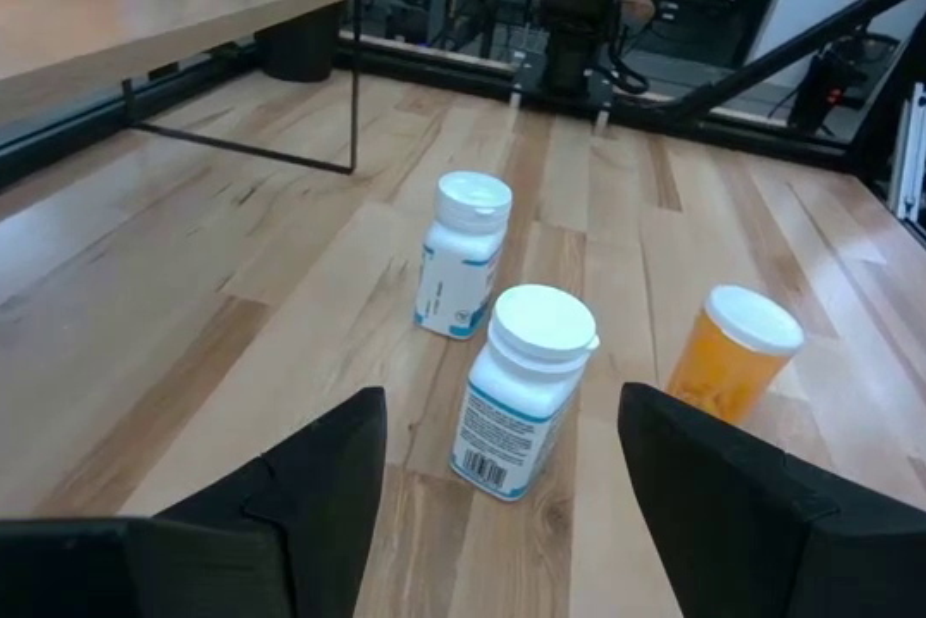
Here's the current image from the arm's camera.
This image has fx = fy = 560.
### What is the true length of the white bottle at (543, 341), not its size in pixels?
About 90 millimeters.

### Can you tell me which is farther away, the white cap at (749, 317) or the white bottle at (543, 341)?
It would be the white cap.

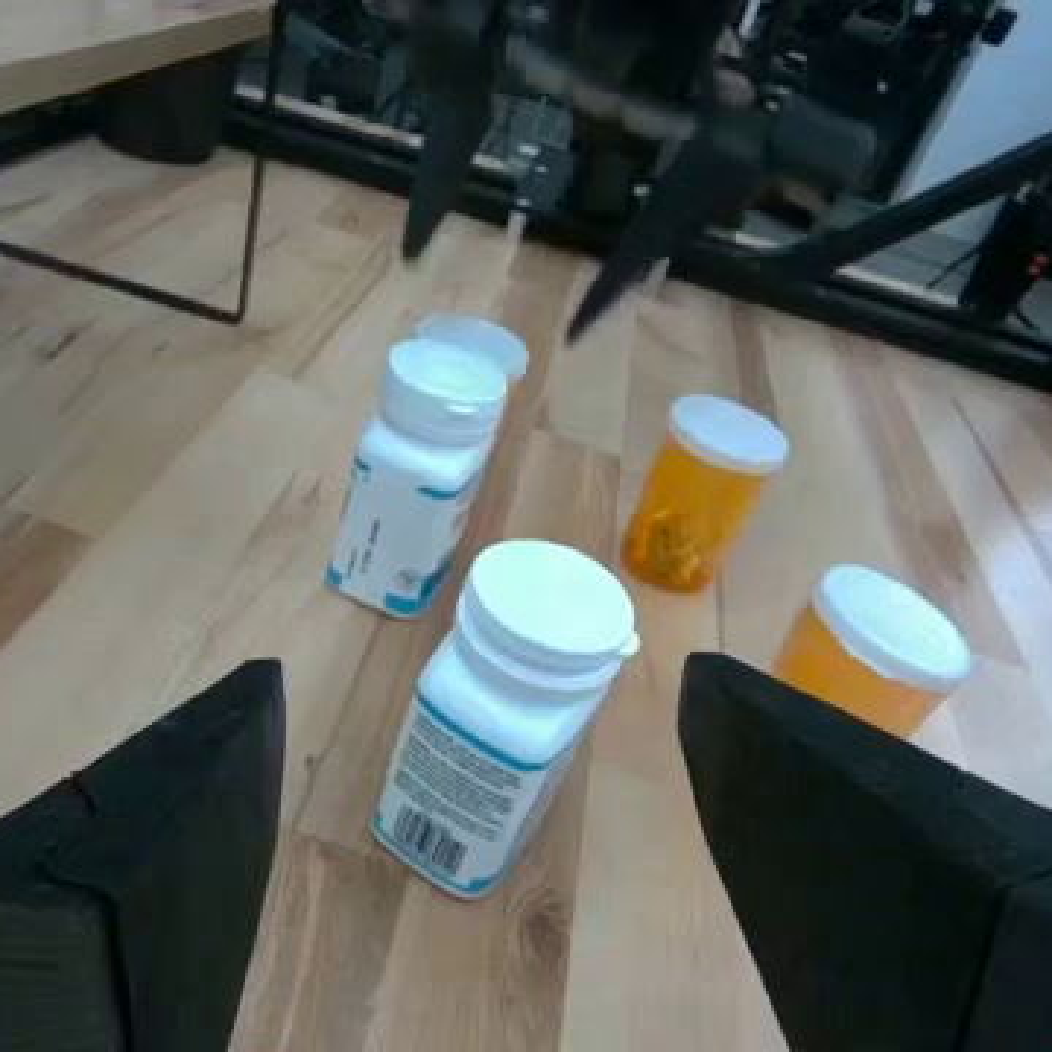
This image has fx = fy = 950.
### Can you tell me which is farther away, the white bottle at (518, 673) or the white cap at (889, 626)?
It would be the white cap.

